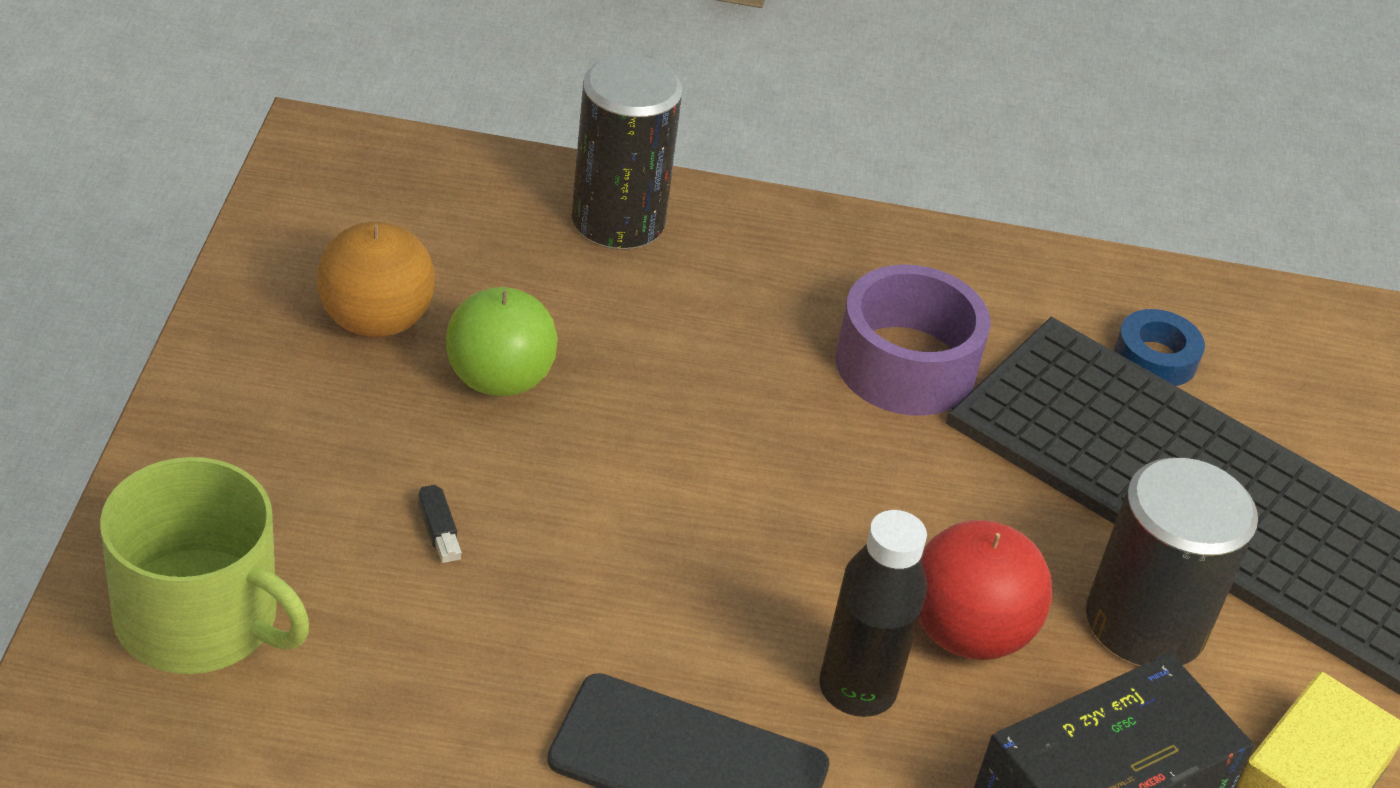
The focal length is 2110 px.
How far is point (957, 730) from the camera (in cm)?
119.2
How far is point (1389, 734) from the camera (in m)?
1.172
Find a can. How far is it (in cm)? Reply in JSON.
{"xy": [625, 151], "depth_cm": 139.6}
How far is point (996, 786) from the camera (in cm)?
111.1
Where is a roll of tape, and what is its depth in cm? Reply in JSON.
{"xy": [1164, 334], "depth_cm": 144.5}
